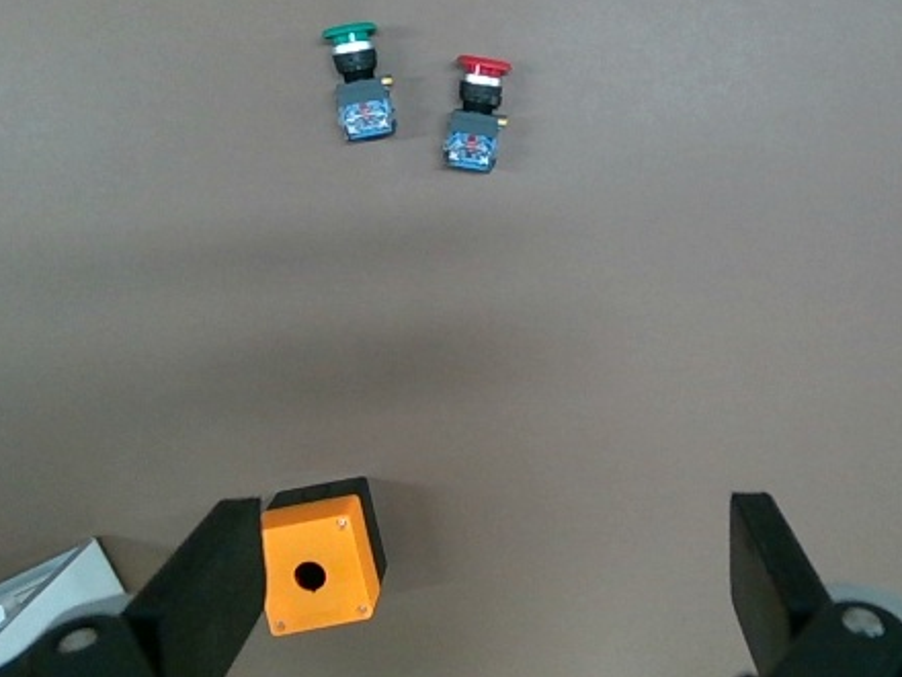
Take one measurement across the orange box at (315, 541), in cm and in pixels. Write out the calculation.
Actual span ≈ 9.4 cm
Endpoints: (306, 490), (332, 625)
Apparent span = sqrt((332 - 306)^2 + (625 - 490)^2) = 137 px
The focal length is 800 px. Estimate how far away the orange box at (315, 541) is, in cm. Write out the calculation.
Distance from the camera = focal length * actual span / apparent span = 800 * 9.4 / 137 = 54.9 cm
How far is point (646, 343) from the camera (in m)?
0.596
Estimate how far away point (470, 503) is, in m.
0.609
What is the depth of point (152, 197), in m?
0.573
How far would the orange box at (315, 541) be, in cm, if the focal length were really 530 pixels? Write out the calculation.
Distance from the camera = focal length * actual span / apparent span = 530 * 9.4 / 137 = 36.4 cm
